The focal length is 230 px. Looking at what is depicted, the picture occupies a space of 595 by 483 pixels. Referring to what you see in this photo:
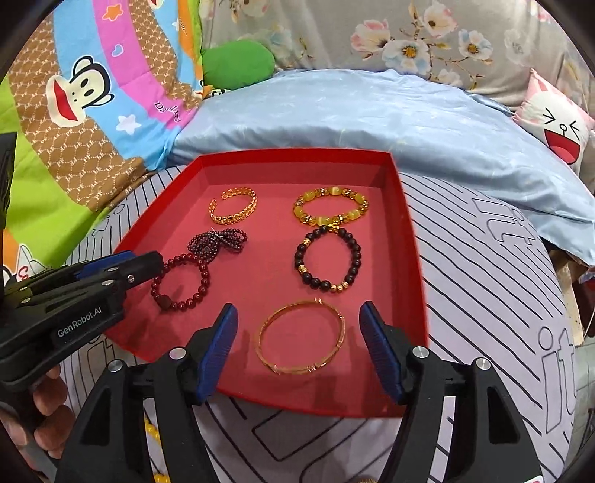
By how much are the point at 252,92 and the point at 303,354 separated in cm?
78.9

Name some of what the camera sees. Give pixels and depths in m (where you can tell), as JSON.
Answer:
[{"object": "red bead bracelet", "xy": [202, 278]}, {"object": "gold chain cuff", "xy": [234, 208]}, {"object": "thin gold bangle", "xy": [266, 327]}, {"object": "dark purple bead strand", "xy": [216, 242]}, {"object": "grey striped sheet", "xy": [502, 297]}, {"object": "red tray", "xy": [412, 237], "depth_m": 0.136}]

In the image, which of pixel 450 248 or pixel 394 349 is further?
pixel 450 248

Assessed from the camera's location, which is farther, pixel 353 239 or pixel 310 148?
pixel 310 148

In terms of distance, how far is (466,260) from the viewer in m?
0.17

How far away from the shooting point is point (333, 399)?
11.9cm

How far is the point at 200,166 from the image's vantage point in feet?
0.89

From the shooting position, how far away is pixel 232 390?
127 mm

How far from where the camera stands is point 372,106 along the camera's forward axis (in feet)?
1.33

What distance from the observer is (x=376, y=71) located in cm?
75.9

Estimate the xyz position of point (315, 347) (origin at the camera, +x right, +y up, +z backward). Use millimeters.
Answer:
(11, -65, -144)

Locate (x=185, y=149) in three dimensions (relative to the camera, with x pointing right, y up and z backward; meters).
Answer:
(-0.234, 0.209, -0.403)

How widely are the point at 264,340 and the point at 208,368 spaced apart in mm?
81

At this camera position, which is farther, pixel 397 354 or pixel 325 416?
pixel 325 416

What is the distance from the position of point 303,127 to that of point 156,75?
517mm

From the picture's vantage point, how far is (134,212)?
0.955 ft

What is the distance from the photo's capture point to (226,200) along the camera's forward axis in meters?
0.27

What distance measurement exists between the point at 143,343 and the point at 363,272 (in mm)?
195
